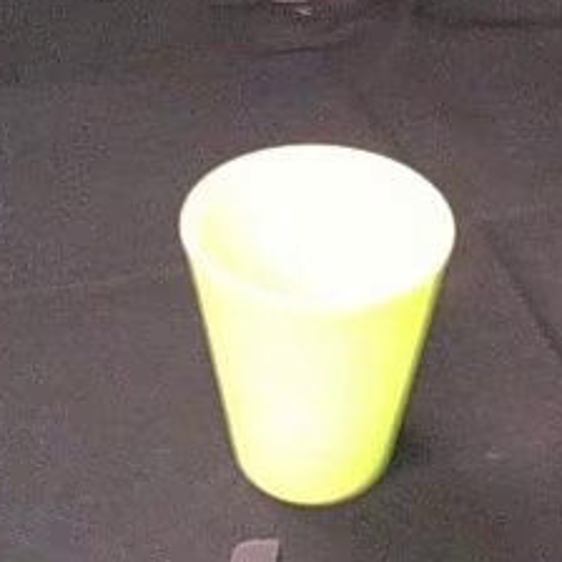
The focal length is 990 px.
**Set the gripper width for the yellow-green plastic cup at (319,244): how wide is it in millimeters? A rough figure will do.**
57

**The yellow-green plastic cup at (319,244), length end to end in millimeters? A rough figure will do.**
92

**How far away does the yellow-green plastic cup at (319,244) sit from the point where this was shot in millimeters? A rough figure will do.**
266

